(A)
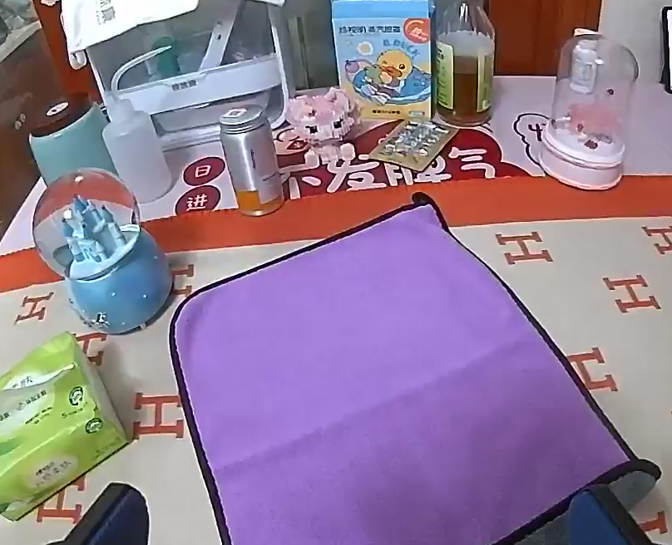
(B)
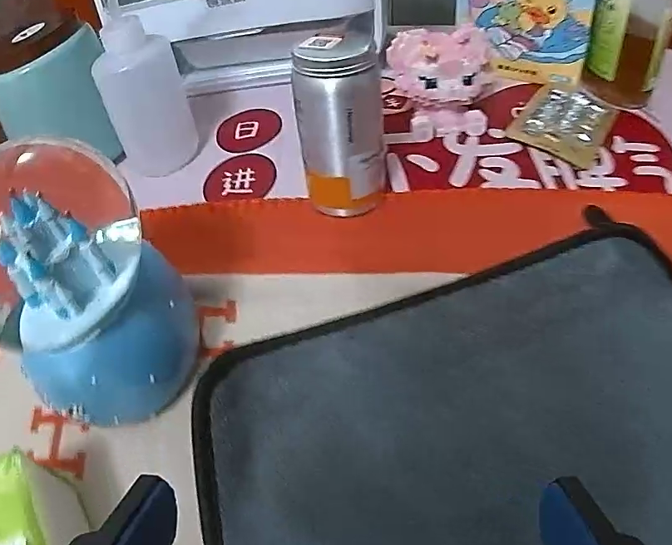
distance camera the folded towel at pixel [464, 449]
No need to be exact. 0.22m
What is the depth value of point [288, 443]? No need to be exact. 0.23m
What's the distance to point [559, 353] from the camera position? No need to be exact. 0.24m
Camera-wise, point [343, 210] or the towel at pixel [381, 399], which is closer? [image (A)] the towel at pixel [381, 399]
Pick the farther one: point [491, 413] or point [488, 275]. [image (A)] point [488, 275]
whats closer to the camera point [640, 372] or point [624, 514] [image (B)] point [624, 514]
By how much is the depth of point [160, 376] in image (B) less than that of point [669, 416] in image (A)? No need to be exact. 0.09m
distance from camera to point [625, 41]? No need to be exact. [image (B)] 0.36m
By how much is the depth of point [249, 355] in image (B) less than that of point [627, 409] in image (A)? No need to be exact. 0.08m
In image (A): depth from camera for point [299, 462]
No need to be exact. 0.34m
